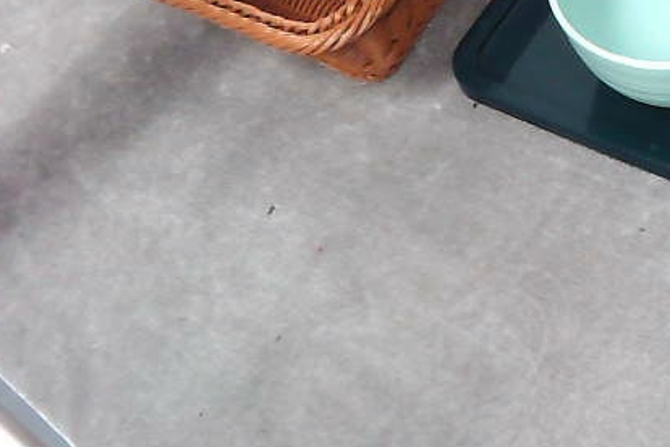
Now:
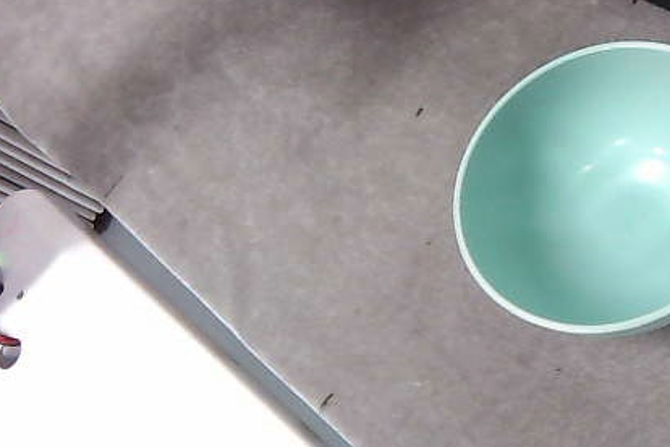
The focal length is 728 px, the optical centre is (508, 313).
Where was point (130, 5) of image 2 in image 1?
out of view
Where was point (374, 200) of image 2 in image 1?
[223, 298]
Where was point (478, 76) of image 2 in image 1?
[329, 176]
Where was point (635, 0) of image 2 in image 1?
[475, 105]
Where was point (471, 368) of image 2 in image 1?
out of view
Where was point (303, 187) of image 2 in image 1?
[150, 288]
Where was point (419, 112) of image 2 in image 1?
[271, 211]
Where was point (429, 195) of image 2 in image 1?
[279, 291]
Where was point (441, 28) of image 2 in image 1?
[293, 131]
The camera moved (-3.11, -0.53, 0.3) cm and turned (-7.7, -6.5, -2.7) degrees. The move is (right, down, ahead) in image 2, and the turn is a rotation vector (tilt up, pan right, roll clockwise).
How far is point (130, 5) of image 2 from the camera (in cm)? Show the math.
Same point in image 1: out of view, so can't triangulate
Estimated depth ~ 50.9 cm
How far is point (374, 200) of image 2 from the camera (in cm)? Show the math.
Same point in image 1: (223, 298)
Lens distortion: small
Corrected for the turn = (223, 298) rotated by (7.7, 6.5, 2.7) degrees = (315, 190)
Disparity in x = 315 - 374 = -59 px
Pixels from centre = 315 - 508 = -193 px
Depth = (focal length * move right - pixels from centre * move ahead) / disparity = (728 * (-3.11) - (-193) * 0.3) / (-59) = (-2264.08 - (-57.9)) / (-59) = -2206.18 / (-59) = 37.4 cm
